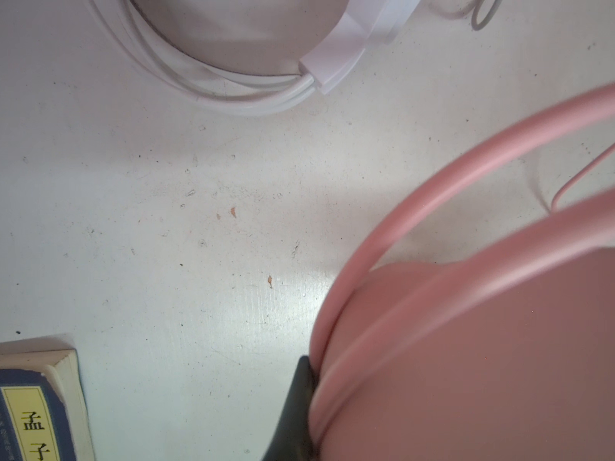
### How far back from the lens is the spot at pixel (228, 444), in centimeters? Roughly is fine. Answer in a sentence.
The range from the camera to the spot at pixel (228, 444) is 26 centimeters.

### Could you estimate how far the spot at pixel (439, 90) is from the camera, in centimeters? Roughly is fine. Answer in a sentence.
The spot at pixel (439, 90) lies at roughly 21 centimeters from the camera.

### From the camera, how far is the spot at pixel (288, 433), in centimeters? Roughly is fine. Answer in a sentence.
The camera is separated from the spot at pixel (288, 433) by 6 centimeters.

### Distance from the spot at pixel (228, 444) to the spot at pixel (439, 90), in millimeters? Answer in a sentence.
Between the spot at pixel (439, 90) and the spot at pixel (228, 444), the distance is 358 millimeters.

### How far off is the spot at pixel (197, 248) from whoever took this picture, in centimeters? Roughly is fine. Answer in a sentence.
The spot at pixel (197, 248) lies at roughly 22 centimeters from the camera.

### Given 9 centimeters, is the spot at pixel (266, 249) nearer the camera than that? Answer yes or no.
no

